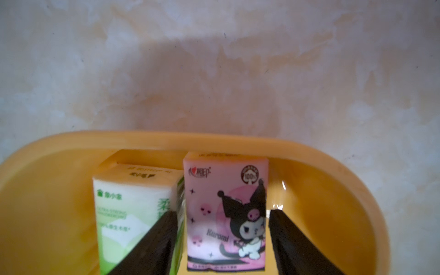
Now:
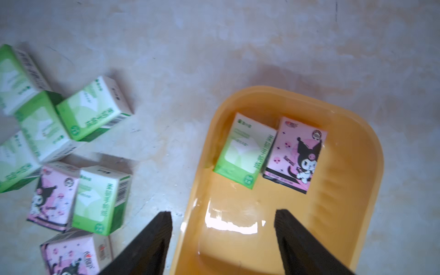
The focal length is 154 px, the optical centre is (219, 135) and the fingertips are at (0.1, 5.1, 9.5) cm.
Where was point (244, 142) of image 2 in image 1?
[122, 226]
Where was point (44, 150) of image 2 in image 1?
out of view
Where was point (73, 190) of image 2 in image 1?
out of view
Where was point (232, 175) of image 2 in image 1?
out of view
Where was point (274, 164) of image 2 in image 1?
[196, 249]
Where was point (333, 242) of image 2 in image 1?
out of view
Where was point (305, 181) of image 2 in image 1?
[256, 255]
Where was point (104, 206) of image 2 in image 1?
out of view
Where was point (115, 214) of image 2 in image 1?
out of view
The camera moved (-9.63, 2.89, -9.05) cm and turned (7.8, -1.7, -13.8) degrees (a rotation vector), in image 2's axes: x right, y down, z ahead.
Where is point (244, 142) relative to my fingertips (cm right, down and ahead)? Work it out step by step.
In image 1: (122, 226)
Lens distortion: small
Without the rotation = (122, 226) rotated by (-7.8, 1.7, 13.8) degrees = (98, 226)
Disparity in x = 98 - 244 = -146 px
Pixels from centre = 98 - 219 = -121 px
Depth = (focal length * move right - pixels from centre * move ahead) / disparity = (154 * (-9.63) - (-121) * (-9.05)) / (-146) = (-1483.02 - 1095.05) / (-146) = -2578.07 / (-146) = 17.7 cm
Right of the camera = (x - centre x) * depth / focal length = (244 - 219) * 17.7 / 154 = 2.9 cm
Down from the camera = (y - centre y) * depth / focal length = (142 - 135) * 17.7 / 154 = 0.8 cm
Offset = (right, down, depth) - fingertips = (2.9, 0.8, 17.7) - (0.1, 5.1, 9.5) = (2.8, -4.3, 8.2) cm
Would closing now pinch that exact spot? no
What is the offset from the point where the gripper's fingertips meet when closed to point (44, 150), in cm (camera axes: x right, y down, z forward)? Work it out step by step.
In image 1: out of view, so can't triangulate
Depth ≈ 20.0 cm
Right of the camera ≈ -22.8 cm
Down from the camera ≈ 1.8 cm
Offset = (right, down, depth) - fingertips = (-22.8, 1.8, 20.0) - (0.1, 5.1, 9.5) = (-22.9, -3.3, 10.5) cm
Would closing now pinch that exact spot? no
